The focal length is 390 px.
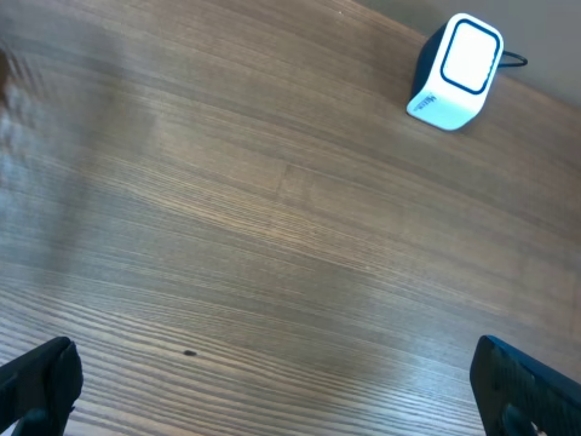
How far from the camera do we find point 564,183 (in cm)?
63.3

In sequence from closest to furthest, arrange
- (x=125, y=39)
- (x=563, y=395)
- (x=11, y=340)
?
(x=563, y=395), (x=11, y=340), (x=125, y=39)

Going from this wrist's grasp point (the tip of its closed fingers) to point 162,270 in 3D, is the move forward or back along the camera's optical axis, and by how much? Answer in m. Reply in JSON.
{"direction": "forward", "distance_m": 0.319}

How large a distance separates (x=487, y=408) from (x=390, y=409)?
423mm

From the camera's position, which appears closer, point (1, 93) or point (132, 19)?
point (1, 93)

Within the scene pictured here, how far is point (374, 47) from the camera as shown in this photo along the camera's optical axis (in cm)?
56.5

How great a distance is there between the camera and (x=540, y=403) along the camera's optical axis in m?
0.073

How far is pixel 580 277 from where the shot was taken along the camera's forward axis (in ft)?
1.981

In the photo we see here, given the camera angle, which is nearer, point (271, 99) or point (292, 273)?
point (292, 273)

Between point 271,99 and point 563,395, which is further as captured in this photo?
point 271,99

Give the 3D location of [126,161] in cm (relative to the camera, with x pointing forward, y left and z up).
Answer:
(42.4, 18.0, 6.2)

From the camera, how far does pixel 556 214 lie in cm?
61.4

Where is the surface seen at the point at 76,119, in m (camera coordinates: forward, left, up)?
(0.416, 0.232, 0.107)

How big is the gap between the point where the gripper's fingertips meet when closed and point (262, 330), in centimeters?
35.4

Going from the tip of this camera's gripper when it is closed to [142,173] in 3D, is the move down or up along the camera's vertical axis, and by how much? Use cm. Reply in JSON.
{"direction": "up", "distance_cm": 8.3}

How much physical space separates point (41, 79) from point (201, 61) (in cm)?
17.8

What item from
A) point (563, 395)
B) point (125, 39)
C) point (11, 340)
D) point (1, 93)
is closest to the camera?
point (563, 395)

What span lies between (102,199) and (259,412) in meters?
0.283

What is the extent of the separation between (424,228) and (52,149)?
0.456m

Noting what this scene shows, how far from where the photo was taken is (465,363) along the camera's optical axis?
0.510 metres

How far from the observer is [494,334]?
1.747ft

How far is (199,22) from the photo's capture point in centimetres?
48.6

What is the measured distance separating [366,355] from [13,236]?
40.2 cm

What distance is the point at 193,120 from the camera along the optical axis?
0.458 meters

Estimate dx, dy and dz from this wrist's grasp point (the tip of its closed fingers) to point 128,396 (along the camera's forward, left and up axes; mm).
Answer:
(285, 156, -143)

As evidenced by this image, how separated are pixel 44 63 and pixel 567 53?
703 mm

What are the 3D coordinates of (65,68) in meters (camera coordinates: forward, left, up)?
(0.423, 0.249, 0.166)
